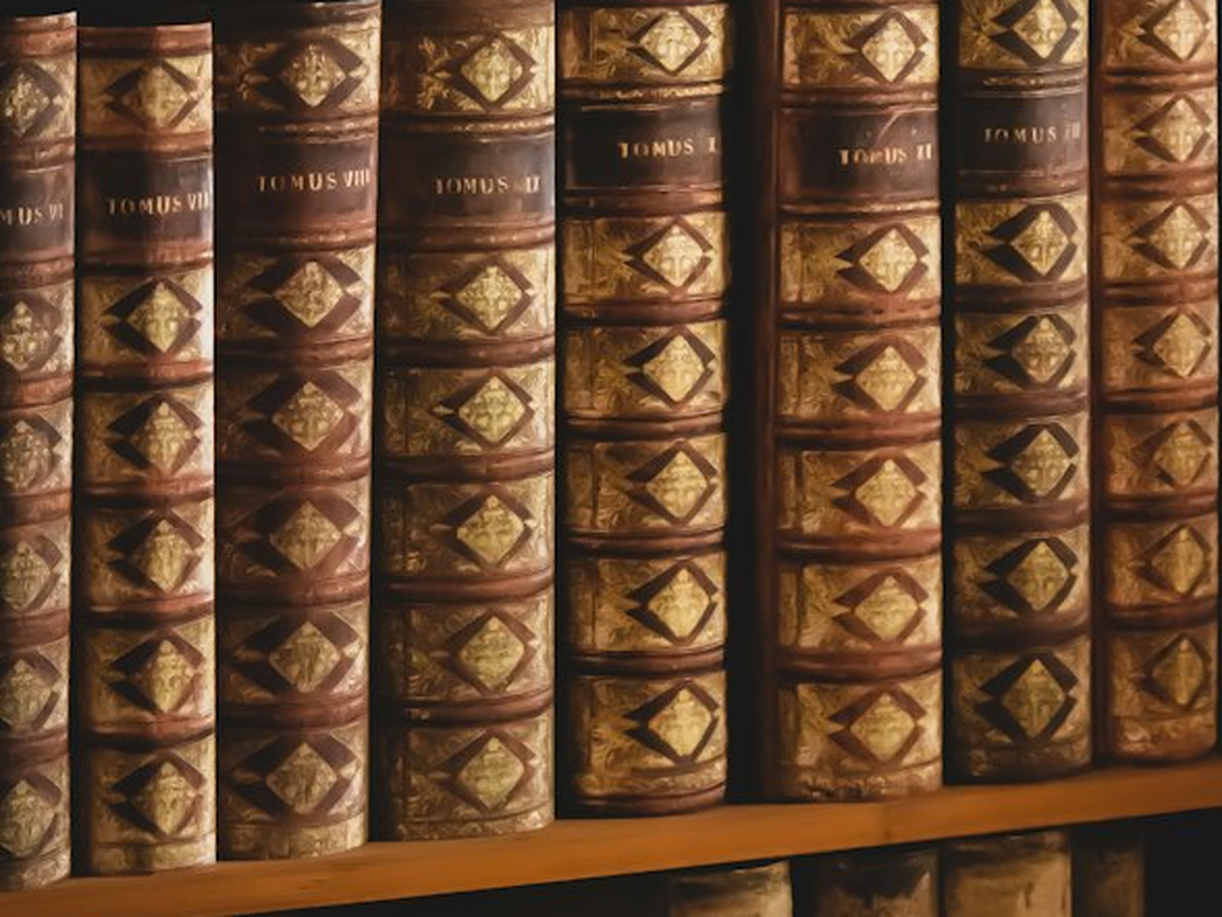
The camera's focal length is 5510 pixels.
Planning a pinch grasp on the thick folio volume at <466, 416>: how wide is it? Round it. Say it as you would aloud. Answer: Six centimetres
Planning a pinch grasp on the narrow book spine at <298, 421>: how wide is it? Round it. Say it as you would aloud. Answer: Five centimetres
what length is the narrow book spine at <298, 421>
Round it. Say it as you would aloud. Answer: Thirty centimetres
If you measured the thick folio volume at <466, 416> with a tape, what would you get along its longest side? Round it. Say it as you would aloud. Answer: Thirty centimetres
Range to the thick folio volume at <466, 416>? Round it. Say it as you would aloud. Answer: One hundred ninety-nine centimetres
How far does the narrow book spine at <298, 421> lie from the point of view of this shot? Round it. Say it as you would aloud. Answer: One hundred ninety-seven centimetres
